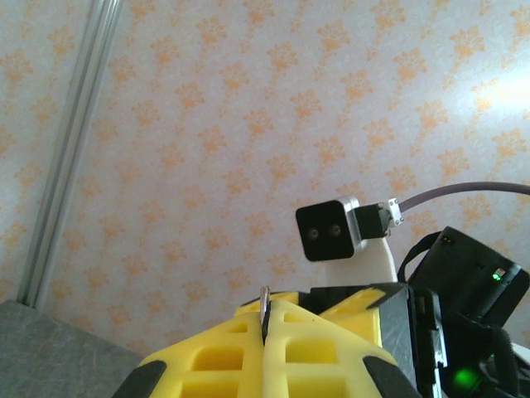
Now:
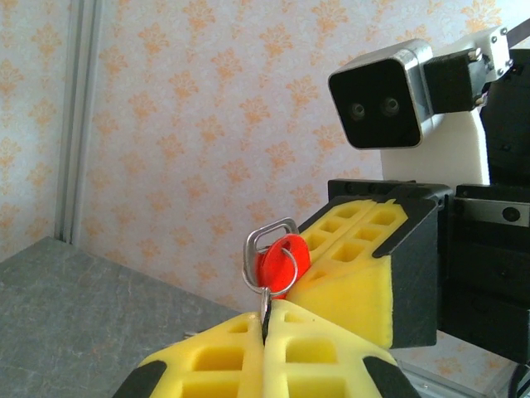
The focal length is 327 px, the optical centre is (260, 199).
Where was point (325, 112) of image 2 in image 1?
[302, 186]
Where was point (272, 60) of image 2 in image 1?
[255, 138]
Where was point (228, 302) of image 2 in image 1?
hidden
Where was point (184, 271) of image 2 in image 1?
[154, 340]
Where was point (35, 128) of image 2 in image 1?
[18, 188]
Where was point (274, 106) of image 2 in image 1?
[255, 179]
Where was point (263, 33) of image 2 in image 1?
[247, 115]
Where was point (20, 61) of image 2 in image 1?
[16, 127]
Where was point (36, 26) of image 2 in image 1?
[37, 97]
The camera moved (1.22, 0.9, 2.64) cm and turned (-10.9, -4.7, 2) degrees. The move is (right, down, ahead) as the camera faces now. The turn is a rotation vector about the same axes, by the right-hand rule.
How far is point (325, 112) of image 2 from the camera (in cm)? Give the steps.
Same point in image 1: (302, 186)
Lens distortion: small
Corrected for the turn = (302, 186) rotated by (10.9, 4.7, -2) degrees = (330, 120)
Shift in y = 120 − 112 = 8 px, too small to triangulate
Estimated depth ≈ 57.3 cm
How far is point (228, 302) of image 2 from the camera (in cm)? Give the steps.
Same point in image 1: hidden, so can't triangulate
Estimated depth ≈ 75.2 cm
